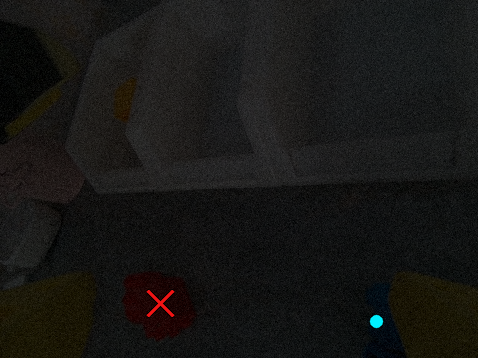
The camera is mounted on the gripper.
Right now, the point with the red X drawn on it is 180 millimeters from the gripper tips.
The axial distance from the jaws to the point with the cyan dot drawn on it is 37 millimeters.
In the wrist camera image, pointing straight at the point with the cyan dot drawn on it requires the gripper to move down.
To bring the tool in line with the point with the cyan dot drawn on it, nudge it right.
